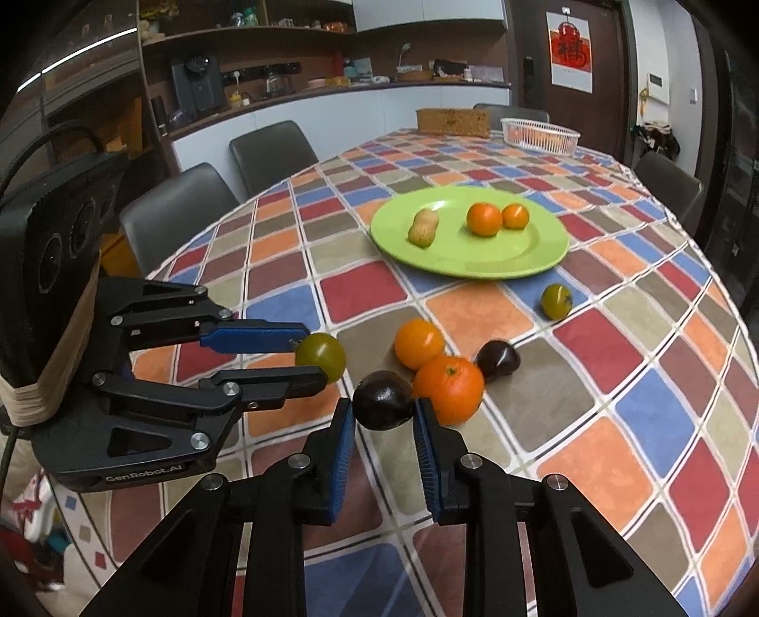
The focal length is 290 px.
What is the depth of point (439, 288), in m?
0.246
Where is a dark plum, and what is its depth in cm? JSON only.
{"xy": [383, 400], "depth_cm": 10.9}
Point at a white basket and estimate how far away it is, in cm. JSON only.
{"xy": [540, 135], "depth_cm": 62.2}
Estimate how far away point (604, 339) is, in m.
0.184
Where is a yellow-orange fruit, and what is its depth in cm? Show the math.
Pixel: (419, 343)
Endpoints: (395, 356), (438, 329)
Span in pixels = √((438 - 395)² + (356 - 329)²) = 51 px
Actual span ≈ 3.1 cm
Depth = focal length × actual span / span in pixels = 290 × 3.1 / 51 = 17.6 cm
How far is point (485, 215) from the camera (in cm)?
27.4
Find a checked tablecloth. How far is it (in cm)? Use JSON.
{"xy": [617, 342], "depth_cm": 18.0}
